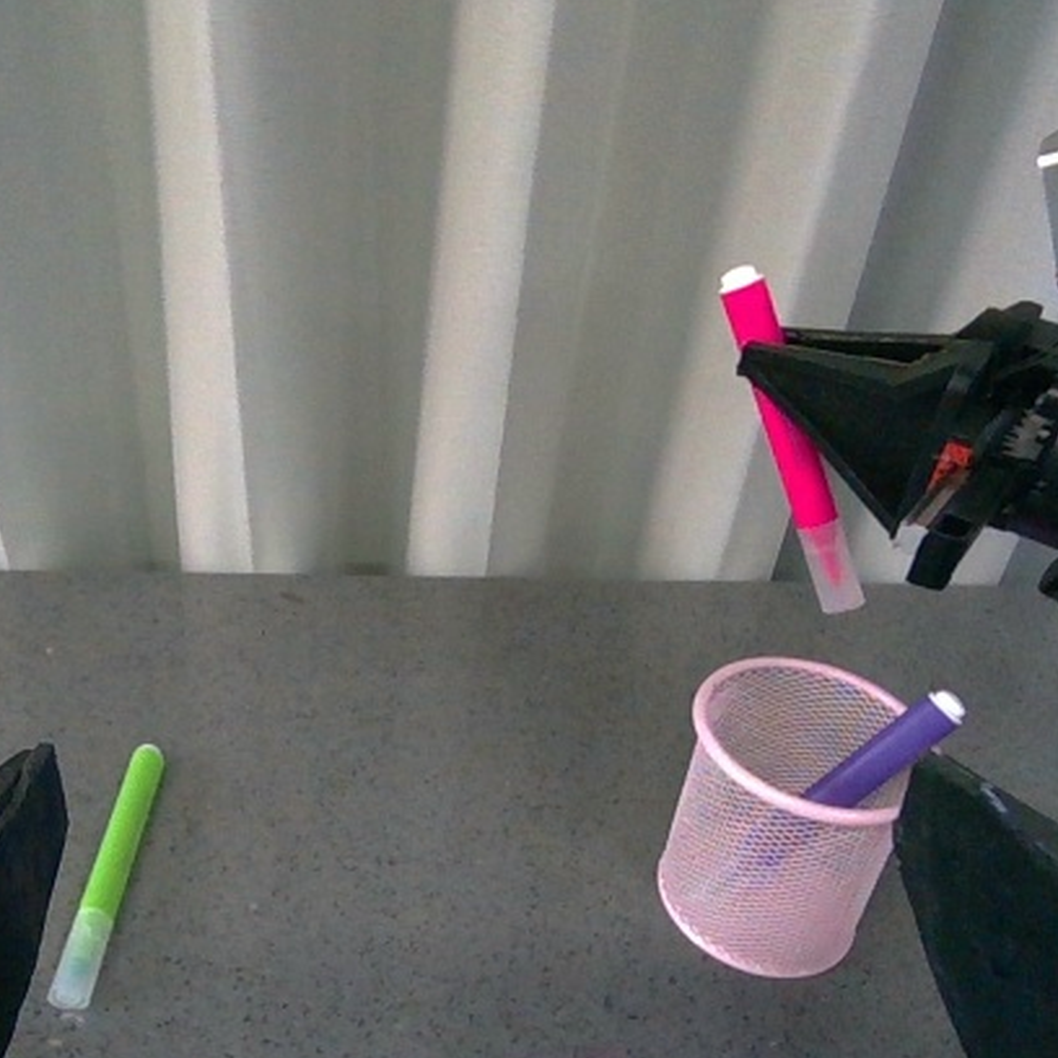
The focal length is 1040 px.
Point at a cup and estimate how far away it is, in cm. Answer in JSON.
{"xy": [768, 872], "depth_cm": 38.0}
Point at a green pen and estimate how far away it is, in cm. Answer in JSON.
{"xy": [99, 908], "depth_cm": 41.0}
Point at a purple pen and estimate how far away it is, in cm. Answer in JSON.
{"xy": [934, 717], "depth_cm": 36.8}
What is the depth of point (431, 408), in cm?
61.4
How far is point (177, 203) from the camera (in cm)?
53.3
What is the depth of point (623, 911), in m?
0.43
